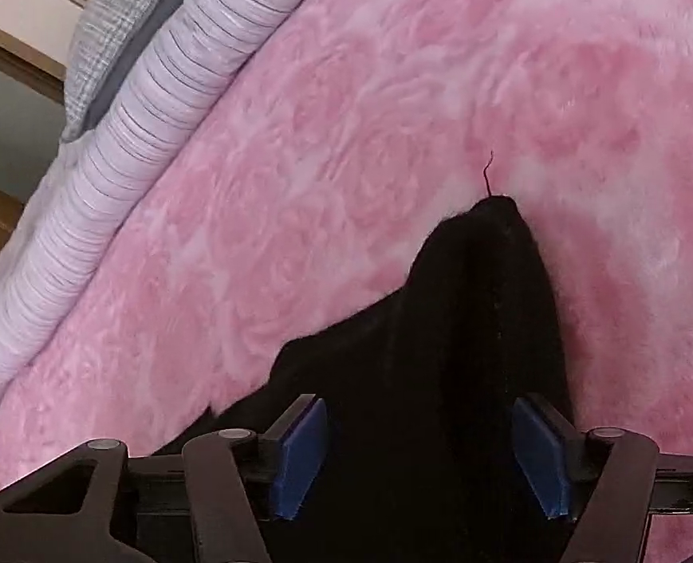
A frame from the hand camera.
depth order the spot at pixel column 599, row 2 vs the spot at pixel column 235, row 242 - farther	the spot at pixel column 235, row 242
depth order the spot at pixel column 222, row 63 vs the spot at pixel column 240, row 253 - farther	the spot at pixel column 222, row 63
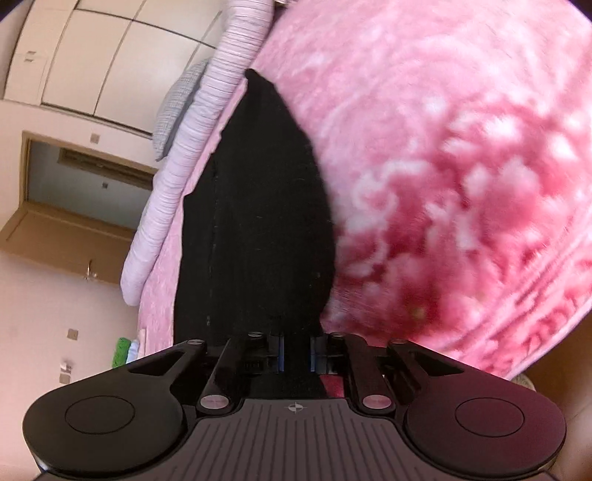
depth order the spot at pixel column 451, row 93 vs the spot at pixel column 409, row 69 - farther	the spot at pixel column 409, row 69
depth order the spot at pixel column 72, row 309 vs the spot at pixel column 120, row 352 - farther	the spot at pixel column 72, row 309
